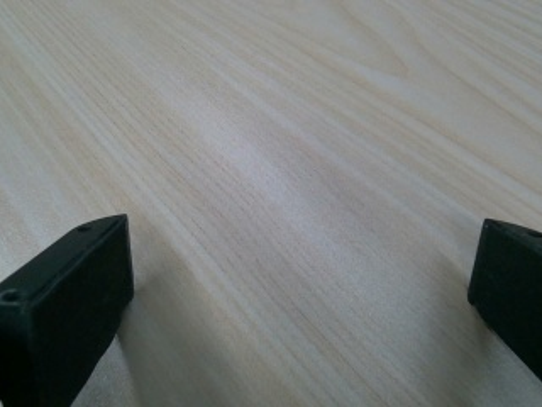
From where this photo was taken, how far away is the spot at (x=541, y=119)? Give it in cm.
Roughly 12.7 cm.
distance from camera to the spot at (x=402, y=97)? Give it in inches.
Roughly 5.2 in.
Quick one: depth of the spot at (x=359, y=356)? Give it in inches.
Roughly 3.6 in.
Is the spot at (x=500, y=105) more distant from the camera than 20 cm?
No.
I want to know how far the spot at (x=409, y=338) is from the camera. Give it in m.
Roughly 0.093 m.
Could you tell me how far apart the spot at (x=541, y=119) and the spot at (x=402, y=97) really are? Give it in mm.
Roughly 47 mm.
